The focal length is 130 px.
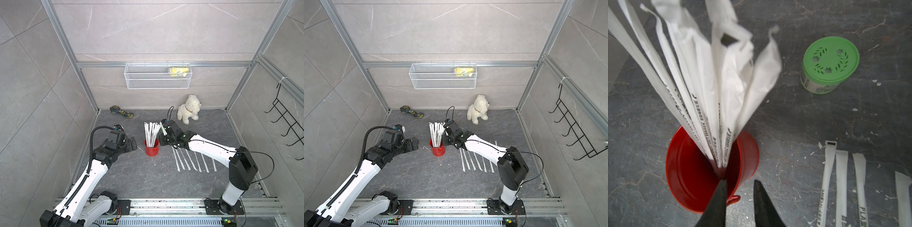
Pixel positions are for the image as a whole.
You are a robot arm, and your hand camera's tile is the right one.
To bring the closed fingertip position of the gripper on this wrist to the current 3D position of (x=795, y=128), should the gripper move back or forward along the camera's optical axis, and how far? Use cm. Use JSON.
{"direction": "forward", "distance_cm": 13.9}

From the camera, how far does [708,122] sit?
0.318ft

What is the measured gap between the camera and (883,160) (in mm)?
208

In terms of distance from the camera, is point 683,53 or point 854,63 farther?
point 854,63

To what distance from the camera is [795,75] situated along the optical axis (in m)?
0.255

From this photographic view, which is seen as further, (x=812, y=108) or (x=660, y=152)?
(x=660, y=152)

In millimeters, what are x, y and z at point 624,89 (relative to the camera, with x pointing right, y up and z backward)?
(-405, 69, -327)

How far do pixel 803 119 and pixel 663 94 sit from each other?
209 mm

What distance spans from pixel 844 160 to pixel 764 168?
12.0 cm

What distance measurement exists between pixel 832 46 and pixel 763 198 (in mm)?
213

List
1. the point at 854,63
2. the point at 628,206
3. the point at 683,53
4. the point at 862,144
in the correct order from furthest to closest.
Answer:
the point at 628,206 > the point at 862,144 > the point at 854,63 > the point at 683,53

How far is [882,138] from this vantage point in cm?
21.4

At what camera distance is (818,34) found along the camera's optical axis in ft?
0.871

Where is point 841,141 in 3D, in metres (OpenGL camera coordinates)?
(0.124, -0.042, -0.220)

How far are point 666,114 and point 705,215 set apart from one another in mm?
306

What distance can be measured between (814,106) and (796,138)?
0.060m

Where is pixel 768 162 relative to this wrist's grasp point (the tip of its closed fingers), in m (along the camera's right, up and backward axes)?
(0.027, -0.029, -0.133)

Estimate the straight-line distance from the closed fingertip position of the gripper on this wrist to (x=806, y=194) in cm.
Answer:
15.7

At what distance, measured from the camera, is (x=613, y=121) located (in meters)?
0.307

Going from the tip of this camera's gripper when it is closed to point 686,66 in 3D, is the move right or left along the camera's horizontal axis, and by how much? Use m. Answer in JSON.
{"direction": "left", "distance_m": 0.025}

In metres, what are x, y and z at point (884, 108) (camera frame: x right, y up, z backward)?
(0.184, 0.007, -0.223)

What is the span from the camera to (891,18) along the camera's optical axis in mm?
252

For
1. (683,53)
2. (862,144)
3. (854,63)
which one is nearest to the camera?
(683,53)

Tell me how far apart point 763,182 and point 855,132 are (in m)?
0.163

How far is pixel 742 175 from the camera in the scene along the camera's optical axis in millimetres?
130

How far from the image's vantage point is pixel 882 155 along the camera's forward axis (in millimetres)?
210

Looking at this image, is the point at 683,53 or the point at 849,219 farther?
the point at 849,219
